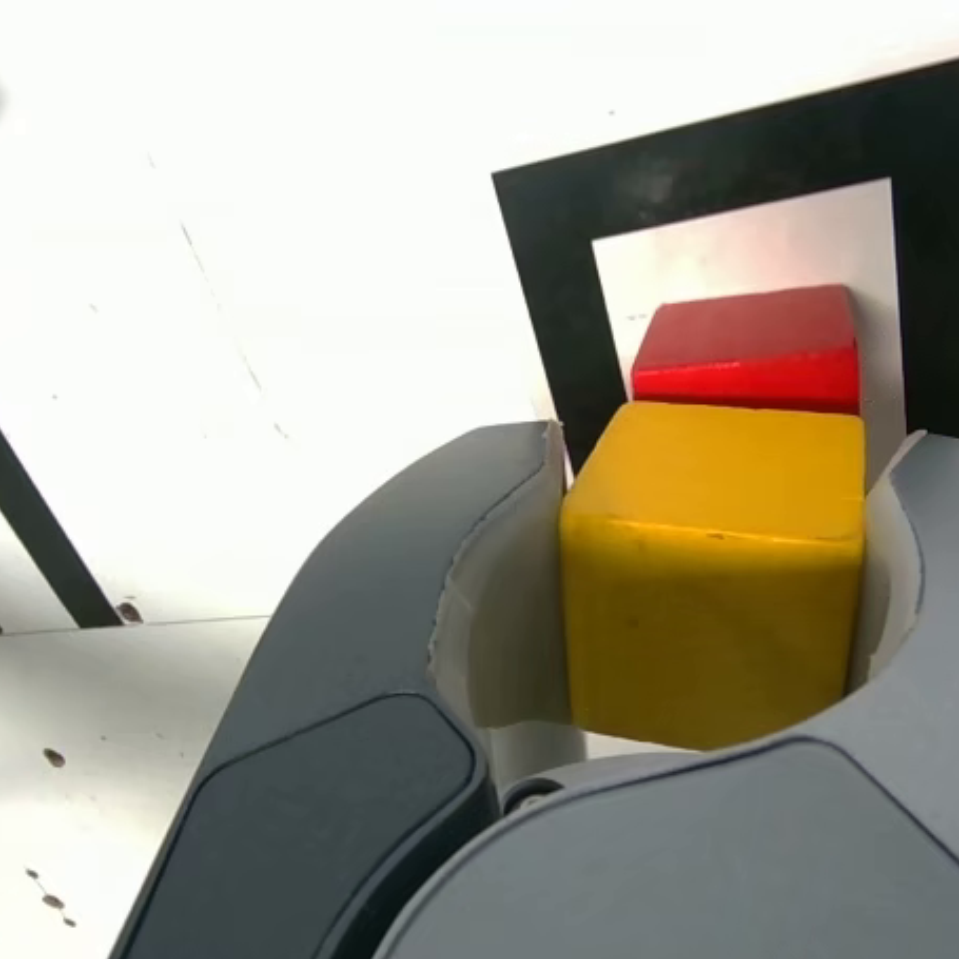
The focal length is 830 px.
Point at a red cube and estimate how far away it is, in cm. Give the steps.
Position in the image: (770, 348)
Endpoints: (639, 349), (856, 349)
Size in pixels = 856 - 639 = 217 px
True size ~ 3.9 cm
Depth = focal length * true size / size in pixels = 830 * 3.9 / 217 = 14.9 cm
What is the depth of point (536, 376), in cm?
19.8
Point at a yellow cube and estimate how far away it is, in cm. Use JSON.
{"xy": [713, 527], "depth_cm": 10.5}
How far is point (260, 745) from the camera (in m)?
0.07
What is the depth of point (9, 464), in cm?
25.0
